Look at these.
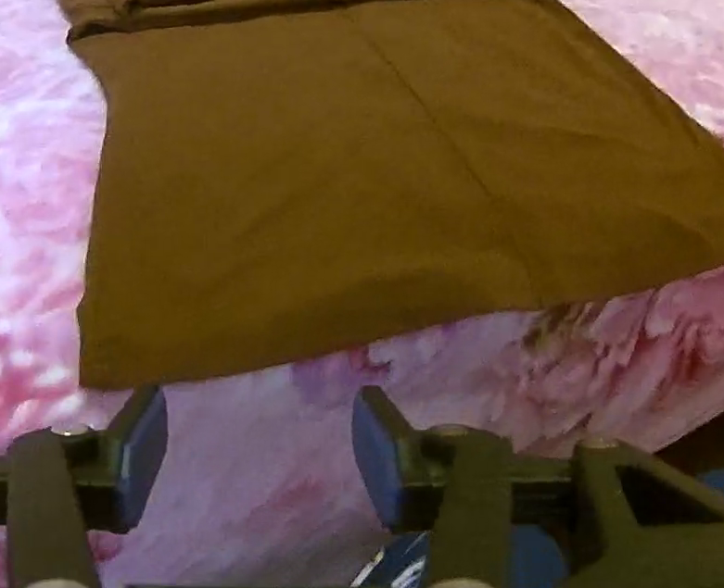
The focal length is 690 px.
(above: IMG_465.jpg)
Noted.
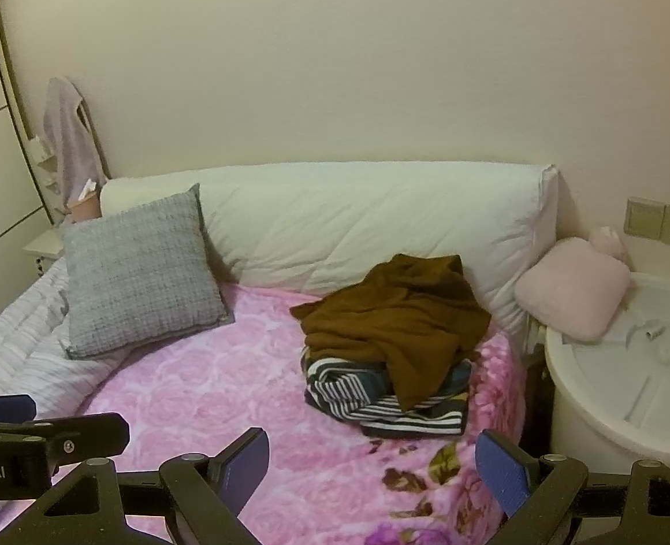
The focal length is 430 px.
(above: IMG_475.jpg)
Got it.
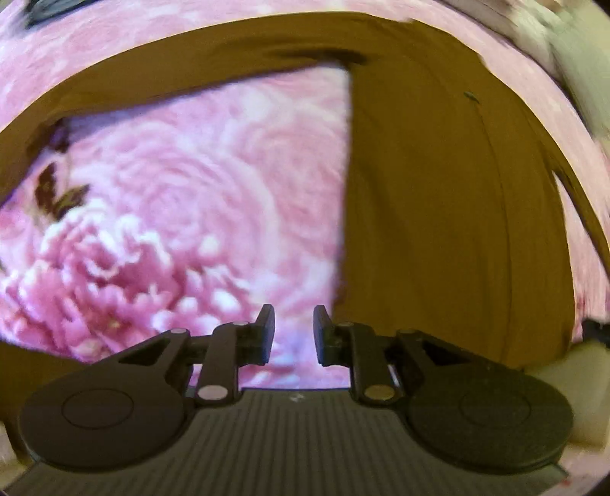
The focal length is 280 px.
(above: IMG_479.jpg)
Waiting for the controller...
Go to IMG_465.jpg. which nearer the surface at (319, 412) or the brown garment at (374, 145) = The surface at (319, 412).
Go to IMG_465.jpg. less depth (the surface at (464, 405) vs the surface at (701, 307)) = The surface at (464, 405).
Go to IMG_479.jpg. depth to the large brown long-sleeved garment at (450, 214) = 26 cm.
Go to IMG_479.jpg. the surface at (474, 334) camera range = 23 cm.
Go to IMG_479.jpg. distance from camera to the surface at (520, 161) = 33 cm.
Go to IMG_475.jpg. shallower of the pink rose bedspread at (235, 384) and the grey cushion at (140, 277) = The pink rose bedspread.
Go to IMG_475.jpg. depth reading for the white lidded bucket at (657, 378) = 57 cm.
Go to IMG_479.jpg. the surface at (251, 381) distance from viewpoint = 19 cm.
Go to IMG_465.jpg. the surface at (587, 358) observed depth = 46 cm.
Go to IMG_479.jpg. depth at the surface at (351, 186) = 24 cm.
